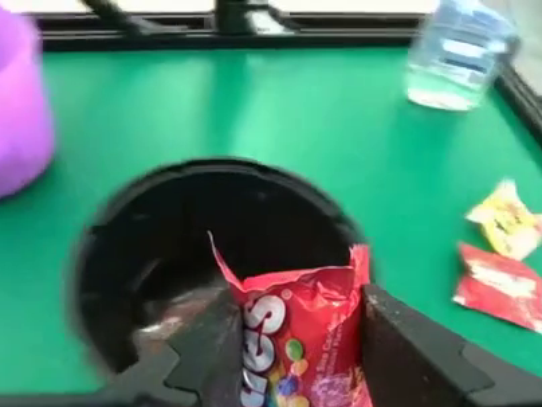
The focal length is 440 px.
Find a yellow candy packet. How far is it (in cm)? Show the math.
Position in the image: (515, 229)
Endpoints: (489, 196), (537, 247)
Span in pixels = √((537 − 489)² + (247 − 196)²) = 70 px
True span ≈ 6.9 cm
Distance from the camera = focal length × true span ÷ span in pixels = 440 × 6.9 ÷ 70 = 43.4 cm
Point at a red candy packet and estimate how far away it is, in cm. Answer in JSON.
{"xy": [501, 288], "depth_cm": 40.3}
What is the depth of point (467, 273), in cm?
41.2
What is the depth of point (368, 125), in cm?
54.1
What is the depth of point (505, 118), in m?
0.572
